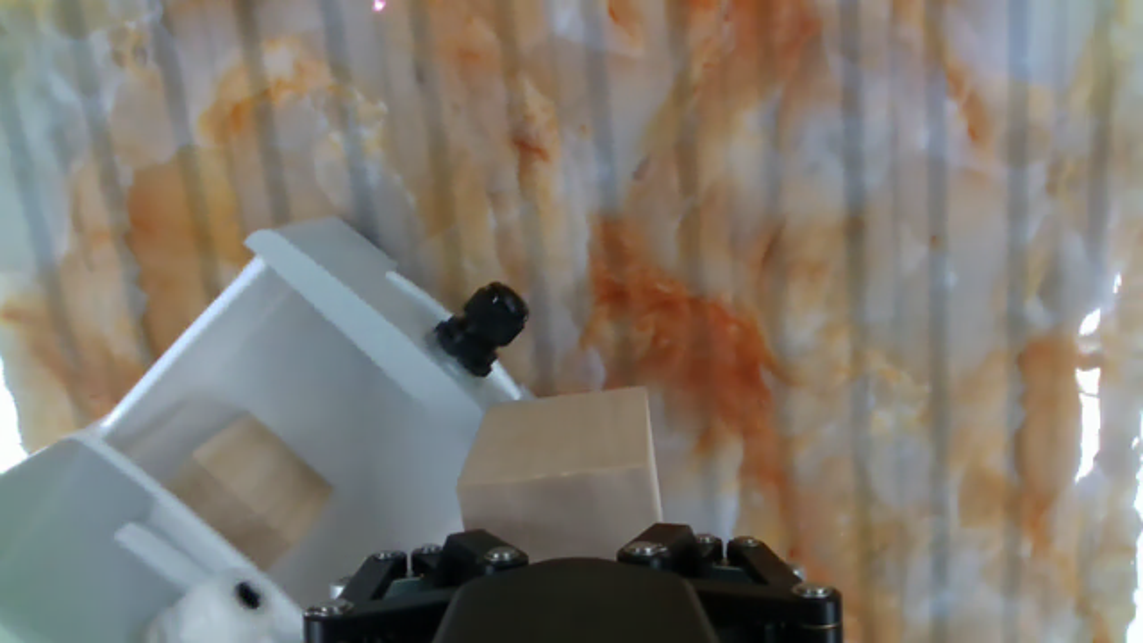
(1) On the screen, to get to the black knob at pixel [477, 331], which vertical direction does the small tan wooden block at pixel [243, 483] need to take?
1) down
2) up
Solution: 2)
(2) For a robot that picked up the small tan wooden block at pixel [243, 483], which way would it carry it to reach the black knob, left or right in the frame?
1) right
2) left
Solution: 1)
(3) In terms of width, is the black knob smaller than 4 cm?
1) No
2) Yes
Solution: 2)
